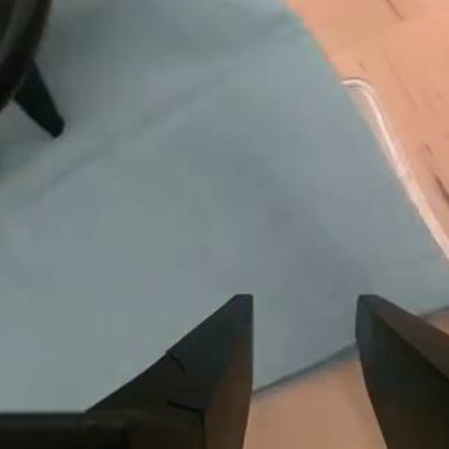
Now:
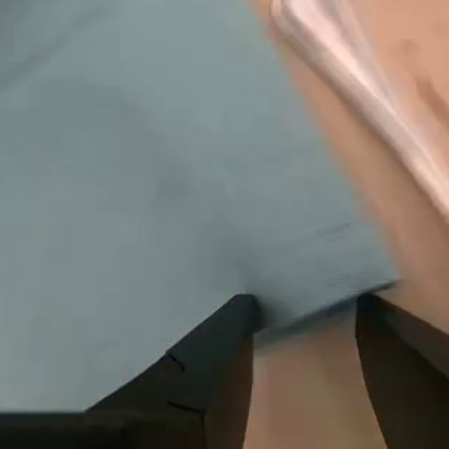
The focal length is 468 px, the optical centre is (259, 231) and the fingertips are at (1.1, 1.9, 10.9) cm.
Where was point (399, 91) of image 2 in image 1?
[420, 182]
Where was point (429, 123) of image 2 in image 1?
[442, 210]
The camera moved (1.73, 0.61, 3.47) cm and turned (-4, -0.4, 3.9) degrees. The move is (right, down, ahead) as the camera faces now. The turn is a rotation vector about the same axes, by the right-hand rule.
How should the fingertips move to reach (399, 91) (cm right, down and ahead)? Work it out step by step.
Same point in image 1: (420, 182)
Lens distortion: small
Corrected for the turn = (420, 182) rotated by (4, 0.4, -3.9) degrees = (421, 137)
Disparity in y = 137 - 91 = 46 px
Pixels from centre = 137 - 231 = -94 px
Depth = (focal length * move down - pixels from centre * move ahead) / disparity = (468 * 0.61 - (-94) * 3.47) / 46 = (285.48 - (-326.18)) / 46 = 611.66 / 46 = 13.3 cm
Right of the camera = (x - centre x) * depth / focal length = (399 - 259) * 13.3 / 468 = 4.0 cm
Down from the camera = (y - centre y) * depth / focal length = (91 - 231) * 13.3 / 468 = -4.0 cm
Offset = (right, down, depth) - fingertips = (4.0, -4.0, 13.3) - (1.1, 1.9, 10.9) = (2.9, -5.9, 2.4) cm
Would the fingertips close on that exact spot? no
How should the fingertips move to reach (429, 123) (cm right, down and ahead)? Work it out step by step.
Same point in image 1: (442, 210)
Lens distortion: small
Corrected for the turn = (442, 210) rotated by (4, 0.4, -3.9) degrees = (444, 164)
Disparity in y = 164 - 123 = 41 px
Pixels from centre = 164 - 231 = -67 px
Depth = (focal length * move down - pixels from centre * move ahead) / disparity = (468 * 0.61 - (-67) * 3.47) / 41 = (285.48 - (-232.49)) / 41 = 517.97 / 41 = 12.6 cm
Right of the camera = (x - centre x) * depth / focal length = (429 - 259) * 12.6 / 468 = 4.6 cm
Down from the camera = (y - centre y) * depth / focal length = (123 - 231) * 12.6 / 468 = -2.9 cm
Offset = (right, down, depth) - fingertips = (4.6, -2.9, 12.6) - (1.1, 1.9, 10.9) = (3.5, -4.8, 1.7) cm
Would the fingertips close on that exact spot? no
